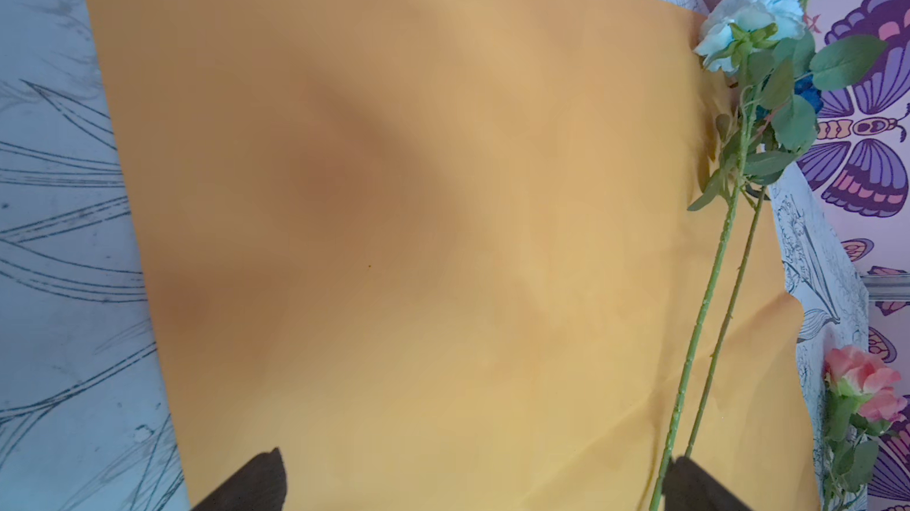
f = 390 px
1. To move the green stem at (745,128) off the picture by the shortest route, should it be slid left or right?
right
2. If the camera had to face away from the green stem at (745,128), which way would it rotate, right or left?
left
